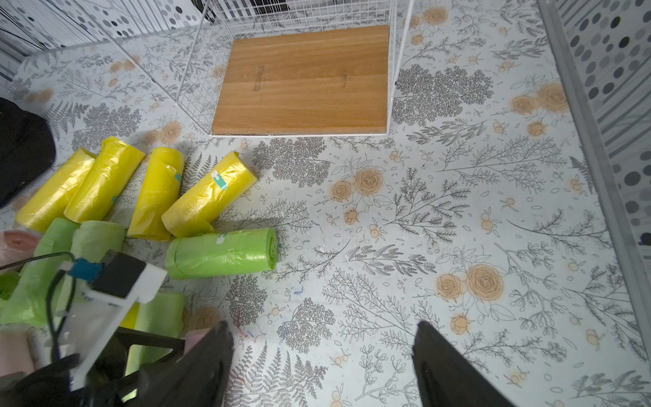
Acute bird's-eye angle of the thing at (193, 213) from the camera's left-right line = 44 deg
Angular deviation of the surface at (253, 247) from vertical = 87 deg
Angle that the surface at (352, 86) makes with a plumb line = 89 deg
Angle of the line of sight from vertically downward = 19 deg
